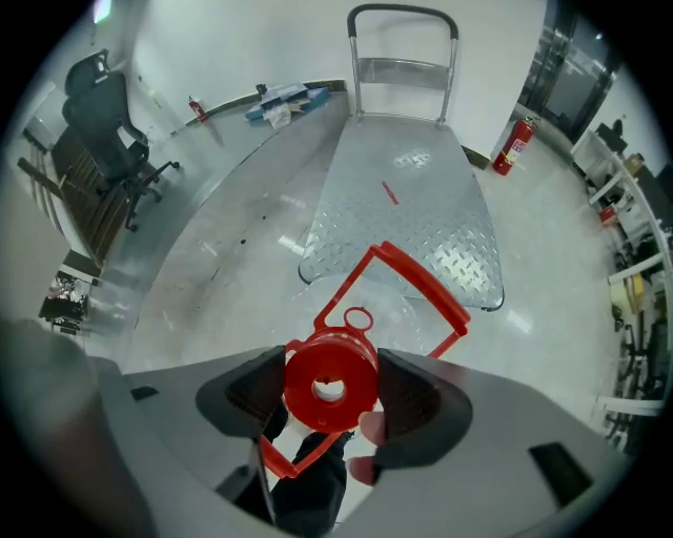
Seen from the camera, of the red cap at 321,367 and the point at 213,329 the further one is the point at 213,329.
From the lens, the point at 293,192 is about 805 millimetres away.
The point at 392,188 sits 497 millimetres from the camera.
